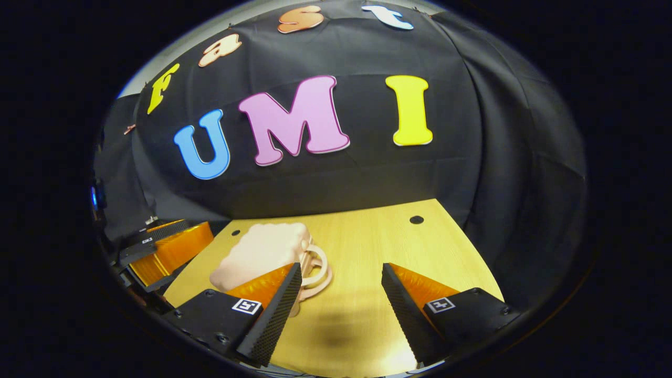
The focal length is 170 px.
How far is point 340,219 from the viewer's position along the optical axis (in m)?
0.715

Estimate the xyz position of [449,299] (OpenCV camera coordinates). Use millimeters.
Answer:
(64, 68, 61)

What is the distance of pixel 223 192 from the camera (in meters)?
0.645

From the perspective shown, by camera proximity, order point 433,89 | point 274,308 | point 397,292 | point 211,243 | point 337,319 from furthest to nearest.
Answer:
point 211,243 > point 433,89 > point 337,319 > point 397,292 > point 274,308

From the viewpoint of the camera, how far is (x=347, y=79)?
0.437m

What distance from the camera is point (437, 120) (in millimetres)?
501

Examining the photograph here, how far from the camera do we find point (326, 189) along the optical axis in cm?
66.7

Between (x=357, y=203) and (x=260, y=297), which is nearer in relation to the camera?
(x=260, y=297)

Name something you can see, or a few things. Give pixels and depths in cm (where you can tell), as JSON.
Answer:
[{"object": "handle", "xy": [318, 268]}, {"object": "suitcase", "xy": [260, 252], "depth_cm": 36.1}, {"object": "counter", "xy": [367, 246], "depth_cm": 53.1}]

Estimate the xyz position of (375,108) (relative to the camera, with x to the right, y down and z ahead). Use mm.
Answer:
(131, -326, 488)

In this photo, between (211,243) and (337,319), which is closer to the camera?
(337,319)

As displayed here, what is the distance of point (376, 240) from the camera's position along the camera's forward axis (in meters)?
0.548

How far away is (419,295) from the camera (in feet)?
0.261

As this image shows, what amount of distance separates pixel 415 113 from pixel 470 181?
1.506 feet

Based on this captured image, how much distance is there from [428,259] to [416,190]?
35.2 centimetres

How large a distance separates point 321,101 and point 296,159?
0.813 ft

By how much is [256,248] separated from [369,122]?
21.67 inches

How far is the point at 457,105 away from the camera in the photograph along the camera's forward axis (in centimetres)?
46.0
